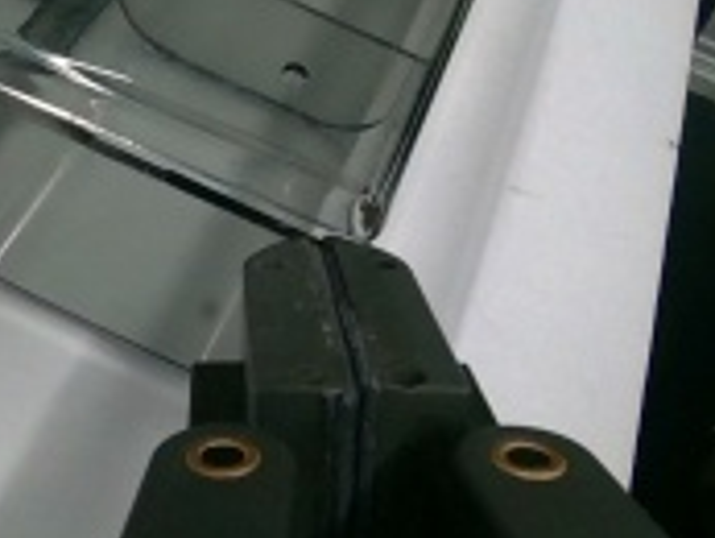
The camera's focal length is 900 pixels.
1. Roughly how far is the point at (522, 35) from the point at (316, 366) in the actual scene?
0.157 m
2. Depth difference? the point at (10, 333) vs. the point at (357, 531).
0.060 m
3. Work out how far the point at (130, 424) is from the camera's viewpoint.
0.137 m
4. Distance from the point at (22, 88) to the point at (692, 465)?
0.207 m
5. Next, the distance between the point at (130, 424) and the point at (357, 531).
0.068 m
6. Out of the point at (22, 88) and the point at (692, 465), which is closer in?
the point at (22, 88)
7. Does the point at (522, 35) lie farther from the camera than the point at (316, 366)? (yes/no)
yes
